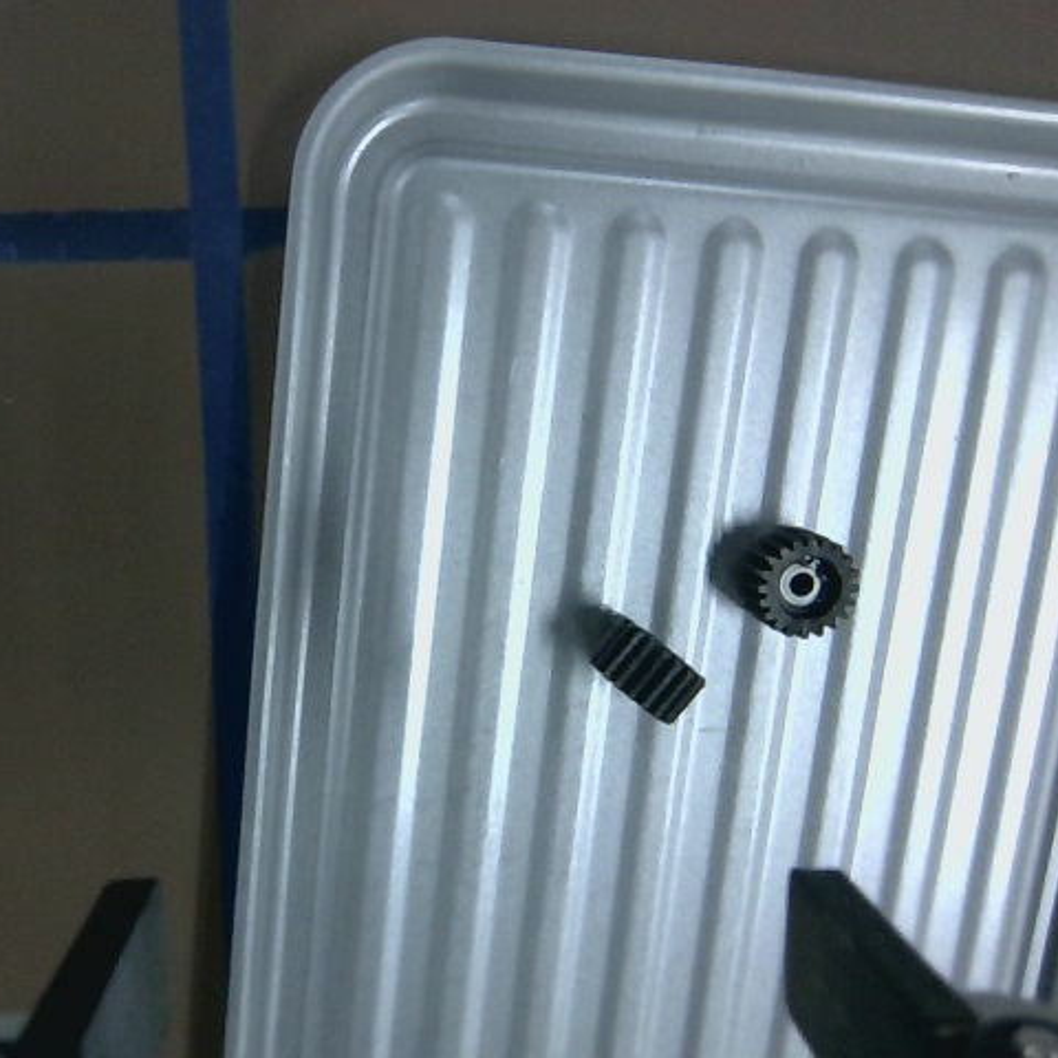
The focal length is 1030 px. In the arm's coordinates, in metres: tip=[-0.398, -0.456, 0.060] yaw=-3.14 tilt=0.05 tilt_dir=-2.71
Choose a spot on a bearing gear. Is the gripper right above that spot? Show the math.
Bearing gear: at (796, 578)
Spot straight below the gripper: (434, 767)
Offset right in the image ≈ 0.076 m
Offset up in the image ≈ 0.040 m
Image right, in the arm's axes = (cos(yaw), sin(yaw)) = (cos(-3.14), sin(-3.14)) = (-1.000, -0.002)
Image up, in the arm's axes = (-sin(yaw), cos(yaw)) = (0.002, -1.000)
Move = offset right · image right + offset up · image up = 0.076 · (-1.000, -0.002) + 0.040 · (0.002, -1.000) = (-0.076, -0.040) m
Target = tip + move = (-0.398, -0.456) + (-0.076, -0.040) = (-0.474, -0.496) m
Length of the move = √((-0.076)² + (-0.040)²) = 0.086 m
Lined up (within 0.02 m)? 0.086 ≥ 0.02, so no
